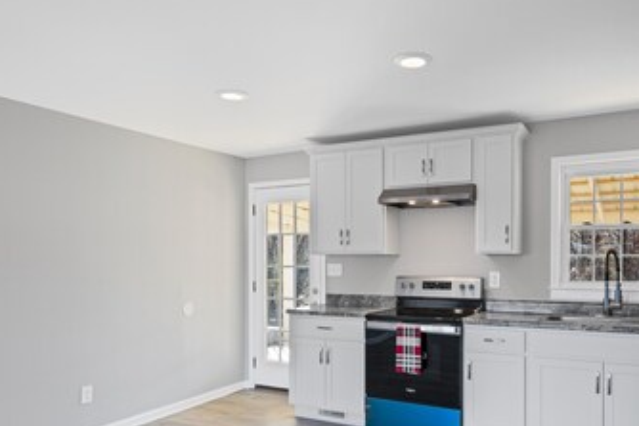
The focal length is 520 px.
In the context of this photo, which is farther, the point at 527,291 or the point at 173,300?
the point at 173,300

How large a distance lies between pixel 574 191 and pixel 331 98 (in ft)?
6.49

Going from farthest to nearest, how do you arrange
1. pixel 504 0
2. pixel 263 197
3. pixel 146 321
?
pixel 263 197, pixel 146 321, pixel 504 0

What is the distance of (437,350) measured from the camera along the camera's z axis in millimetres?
3686

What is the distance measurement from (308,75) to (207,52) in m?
0.59

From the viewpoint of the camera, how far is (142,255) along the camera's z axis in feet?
15.1

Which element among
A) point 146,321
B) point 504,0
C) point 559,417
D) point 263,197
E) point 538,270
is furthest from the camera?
point 263,197

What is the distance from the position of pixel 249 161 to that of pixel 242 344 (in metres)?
1.92

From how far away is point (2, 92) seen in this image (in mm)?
3710

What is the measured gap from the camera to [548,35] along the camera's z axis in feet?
8.25

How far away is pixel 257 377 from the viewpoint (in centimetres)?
546

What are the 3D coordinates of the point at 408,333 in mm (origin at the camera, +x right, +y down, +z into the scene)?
(684, 915, 3820)

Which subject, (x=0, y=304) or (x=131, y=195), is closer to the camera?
(x=0, y=304)

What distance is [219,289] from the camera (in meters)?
5.29

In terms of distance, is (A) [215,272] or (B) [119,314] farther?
(A) [215,272]

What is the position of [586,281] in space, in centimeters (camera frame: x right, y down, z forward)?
(204, 53, 372)

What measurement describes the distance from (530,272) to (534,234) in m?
0.30

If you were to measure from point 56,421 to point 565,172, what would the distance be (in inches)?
164

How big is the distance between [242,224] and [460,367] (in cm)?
286

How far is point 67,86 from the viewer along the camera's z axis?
11.7 feet

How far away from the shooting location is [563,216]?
3.84 m

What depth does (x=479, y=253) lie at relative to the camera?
13.3 ft

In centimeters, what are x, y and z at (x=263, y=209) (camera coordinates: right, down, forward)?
(-55, -2, 557)
